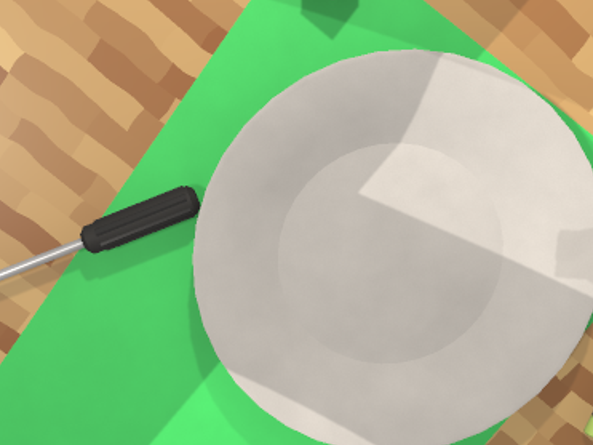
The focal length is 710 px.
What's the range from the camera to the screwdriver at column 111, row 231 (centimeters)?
~39.0 centimeters
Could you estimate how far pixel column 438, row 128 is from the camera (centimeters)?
~40.8 centimeters
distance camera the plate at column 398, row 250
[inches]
~16.5 inches
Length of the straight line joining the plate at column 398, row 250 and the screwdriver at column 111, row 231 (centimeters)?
~16.6 centimeters
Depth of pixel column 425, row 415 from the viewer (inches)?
~16.7 inches
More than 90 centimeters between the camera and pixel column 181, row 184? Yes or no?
no
